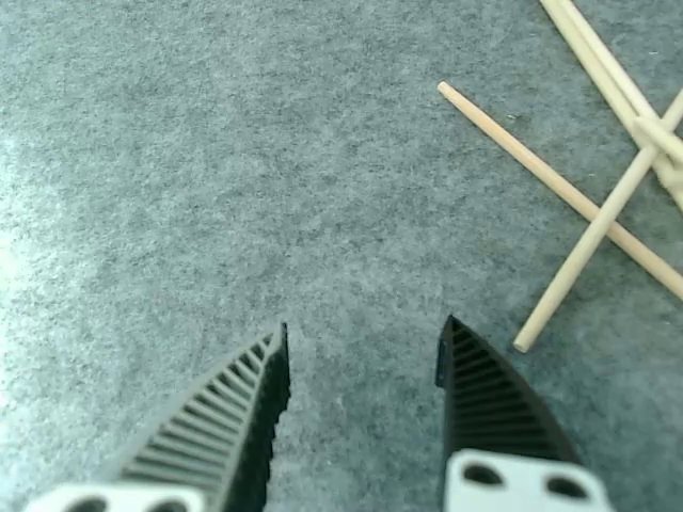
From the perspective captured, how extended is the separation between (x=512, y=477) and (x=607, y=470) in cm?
7.7

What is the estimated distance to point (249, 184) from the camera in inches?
7.29

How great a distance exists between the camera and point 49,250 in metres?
0.186

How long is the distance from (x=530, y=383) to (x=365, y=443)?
0.170 feet

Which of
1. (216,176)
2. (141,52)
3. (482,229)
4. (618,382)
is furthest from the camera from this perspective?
(141,52)

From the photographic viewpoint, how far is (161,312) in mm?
169

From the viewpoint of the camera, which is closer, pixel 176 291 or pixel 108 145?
pixel 176 291

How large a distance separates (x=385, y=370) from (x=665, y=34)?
168 mm

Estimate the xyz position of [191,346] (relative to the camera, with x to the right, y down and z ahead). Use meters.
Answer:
(-0.050, 0.030, 0.162)

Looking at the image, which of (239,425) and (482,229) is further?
(482,229)

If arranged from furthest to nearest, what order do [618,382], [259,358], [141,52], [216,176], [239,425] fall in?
[141,52]
[216,176]
[618,382]
[259,358]
[239,425]

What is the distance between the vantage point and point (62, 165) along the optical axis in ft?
0.665

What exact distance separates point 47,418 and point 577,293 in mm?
175

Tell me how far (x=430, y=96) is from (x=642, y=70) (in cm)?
7.8

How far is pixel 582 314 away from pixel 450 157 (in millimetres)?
70

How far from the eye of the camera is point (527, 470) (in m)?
0.074

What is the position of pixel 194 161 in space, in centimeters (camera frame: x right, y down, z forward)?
(-5.8, -3.9, 19.3)

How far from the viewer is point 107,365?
0.163 m

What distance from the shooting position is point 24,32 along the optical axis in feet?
0.797

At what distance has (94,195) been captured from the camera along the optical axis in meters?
0.194

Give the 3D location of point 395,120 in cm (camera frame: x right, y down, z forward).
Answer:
(2.2, -5.4, 18.7)

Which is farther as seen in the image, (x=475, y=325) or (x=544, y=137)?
(x=544, y=137)

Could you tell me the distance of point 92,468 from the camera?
0.150m
